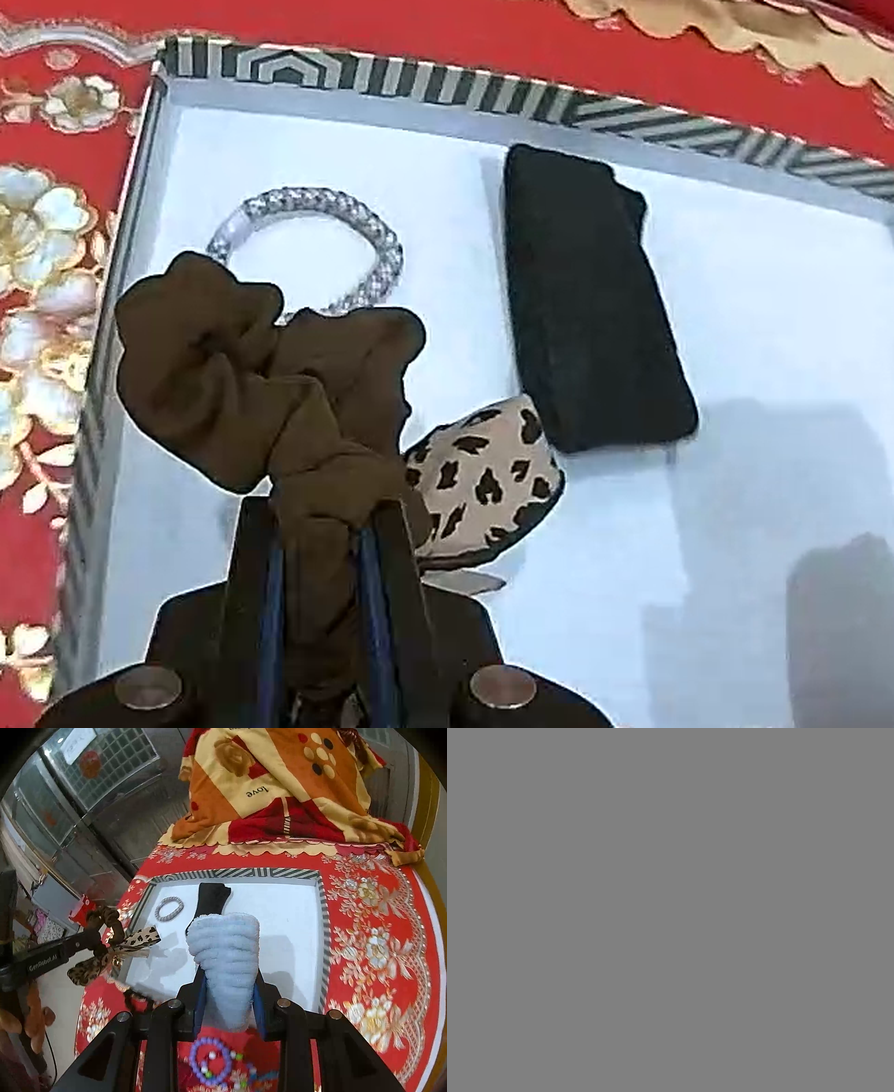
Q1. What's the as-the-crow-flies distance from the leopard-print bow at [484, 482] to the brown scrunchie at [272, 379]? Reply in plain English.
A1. Measured in 3D, the distance from the leopard-print bow at [484, 482] to the brown scrunchie at [272, 379] is 2.2 in.

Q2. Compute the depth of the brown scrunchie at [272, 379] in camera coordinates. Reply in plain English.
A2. The depth of the brown scrunchie at [272, 379] is 6.0 in.

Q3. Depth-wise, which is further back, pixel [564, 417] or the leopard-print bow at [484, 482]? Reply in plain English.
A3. Checking pixel [564, 417] against the leopard-print bow at [484, 482], the farther from the camera turns out to be pixel [564, 417].

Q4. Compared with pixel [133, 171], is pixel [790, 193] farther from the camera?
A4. yes

